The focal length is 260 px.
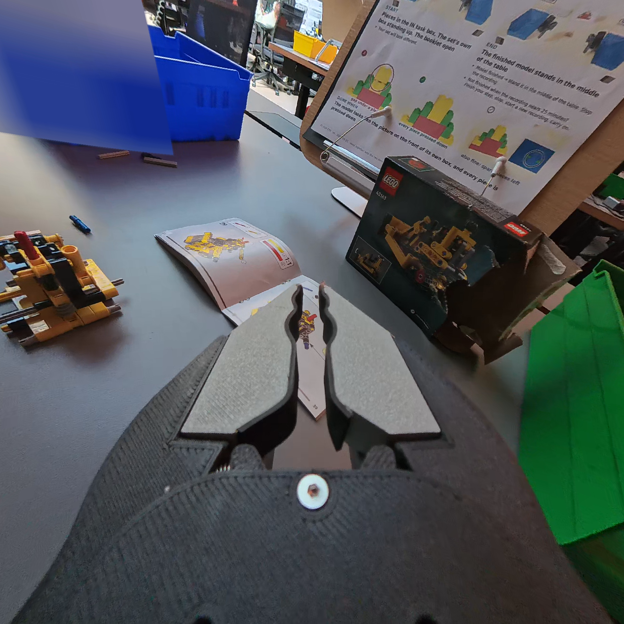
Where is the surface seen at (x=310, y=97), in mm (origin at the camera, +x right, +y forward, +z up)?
(-23, 3386, 2781)

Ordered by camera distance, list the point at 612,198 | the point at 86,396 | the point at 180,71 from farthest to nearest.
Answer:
the point at 612,198, the point at 180,71, the point at 86,396

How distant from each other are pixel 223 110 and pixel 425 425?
54.2 cm

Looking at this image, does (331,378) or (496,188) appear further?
(496,188)

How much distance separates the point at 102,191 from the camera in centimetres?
28.9

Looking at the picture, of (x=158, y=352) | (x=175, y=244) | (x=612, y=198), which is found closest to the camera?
(x=158, y=352)

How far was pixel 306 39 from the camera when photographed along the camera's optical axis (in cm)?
190.0

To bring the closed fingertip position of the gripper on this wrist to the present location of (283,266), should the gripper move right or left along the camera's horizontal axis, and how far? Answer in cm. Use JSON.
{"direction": "left", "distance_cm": 3.0}

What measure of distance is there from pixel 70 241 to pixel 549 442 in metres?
0.417

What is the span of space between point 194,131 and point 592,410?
0.576m

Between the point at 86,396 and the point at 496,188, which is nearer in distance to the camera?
the point at 86,396

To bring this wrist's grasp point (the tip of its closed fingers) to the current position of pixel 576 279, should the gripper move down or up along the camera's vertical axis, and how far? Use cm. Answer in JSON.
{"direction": "up", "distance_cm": 17.2}

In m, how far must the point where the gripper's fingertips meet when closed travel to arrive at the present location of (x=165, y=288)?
0.146

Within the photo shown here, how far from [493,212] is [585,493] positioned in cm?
19.0

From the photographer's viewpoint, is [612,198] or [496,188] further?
[612,198]

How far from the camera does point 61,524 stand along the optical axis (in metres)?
0.122

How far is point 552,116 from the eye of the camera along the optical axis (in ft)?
0.858

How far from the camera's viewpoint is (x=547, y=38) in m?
0.258

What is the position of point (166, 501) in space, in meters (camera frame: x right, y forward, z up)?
(-0.027, 0.048, -0.035)

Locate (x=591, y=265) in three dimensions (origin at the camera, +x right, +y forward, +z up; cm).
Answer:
(157.6, 147.4, 26.4)

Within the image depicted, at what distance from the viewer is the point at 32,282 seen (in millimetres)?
157

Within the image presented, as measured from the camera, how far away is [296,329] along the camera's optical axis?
114 mm

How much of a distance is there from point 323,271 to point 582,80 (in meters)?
0.305

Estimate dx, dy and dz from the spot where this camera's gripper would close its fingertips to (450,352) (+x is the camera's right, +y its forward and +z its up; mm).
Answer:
(145, 120, -57)

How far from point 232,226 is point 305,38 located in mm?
2486

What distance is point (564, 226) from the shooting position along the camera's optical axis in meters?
1.303

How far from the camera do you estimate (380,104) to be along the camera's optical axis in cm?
32.9
